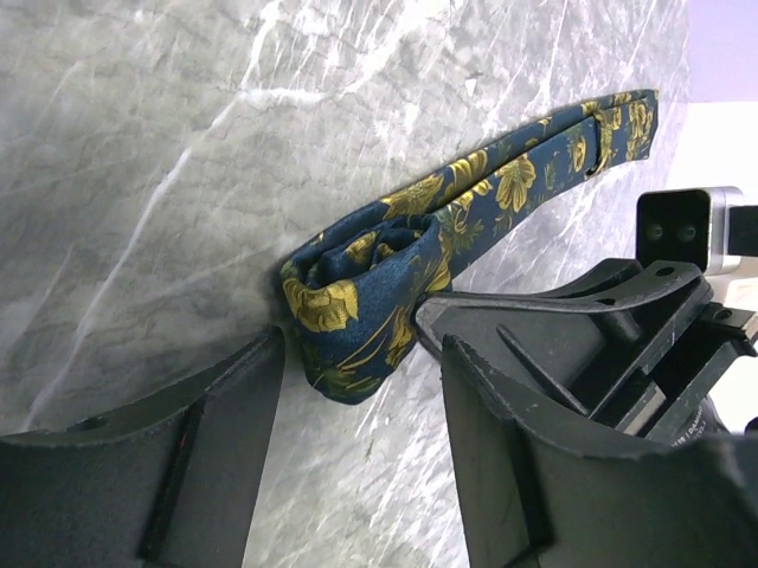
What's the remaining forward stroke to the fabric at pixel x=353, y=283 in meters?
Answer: roughly 0.005 metres
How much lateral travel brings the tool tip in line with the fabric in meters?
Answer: 0.001 metres to the left
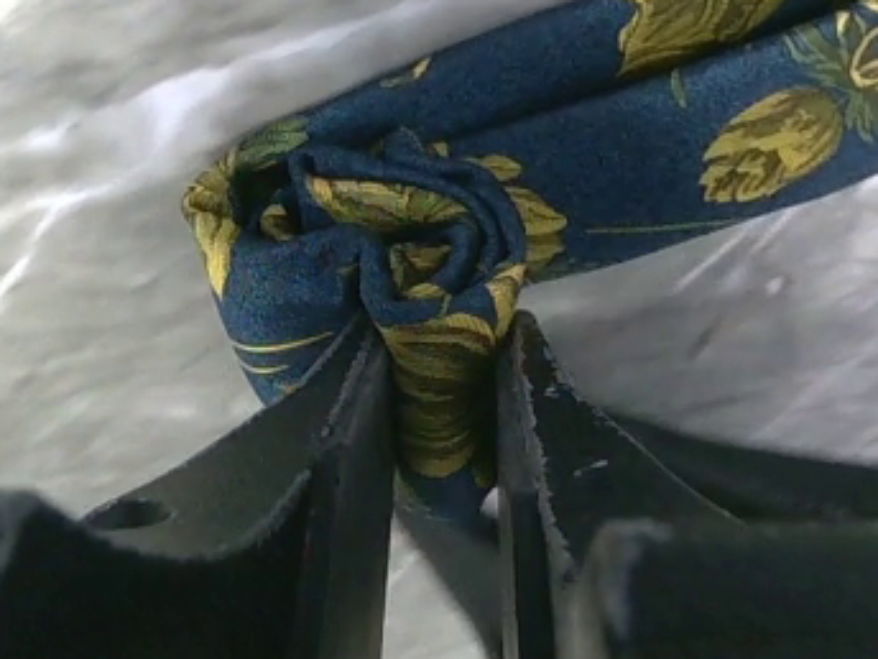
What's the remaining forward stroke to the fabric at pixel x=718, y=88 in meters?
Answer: roughly 0.035 metres
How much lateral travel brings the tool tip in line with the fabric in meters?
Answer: 0.041 metres to the right
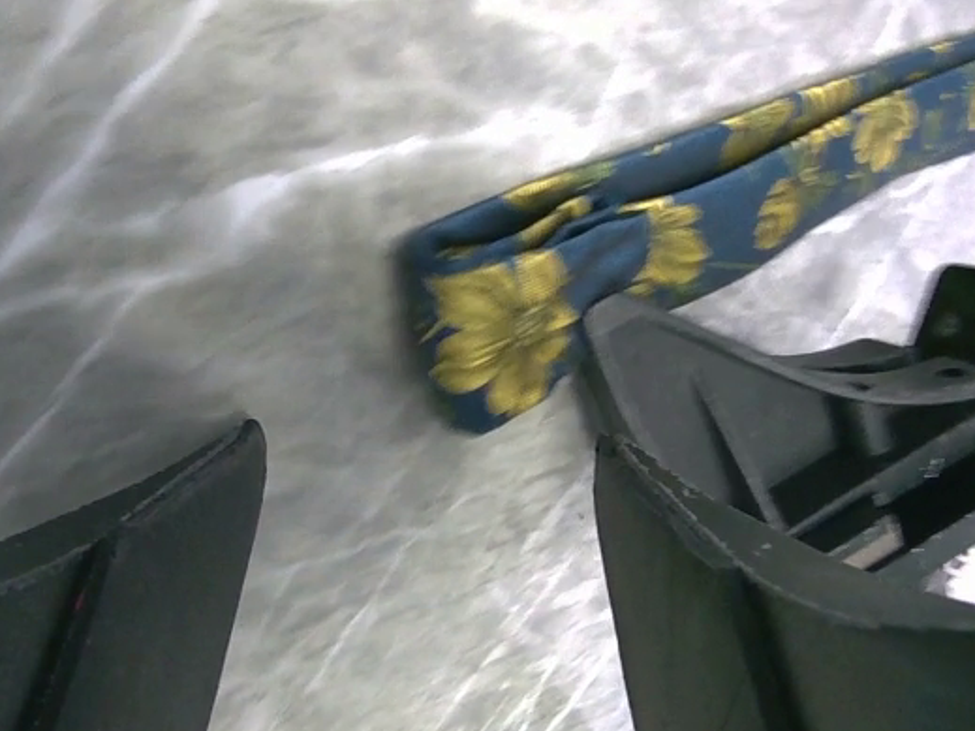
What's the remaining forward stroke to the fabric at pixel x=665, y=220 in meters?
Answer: roughly 0.070 metres
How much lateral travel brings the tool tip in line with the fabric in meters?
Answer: 0.060 metres to the right
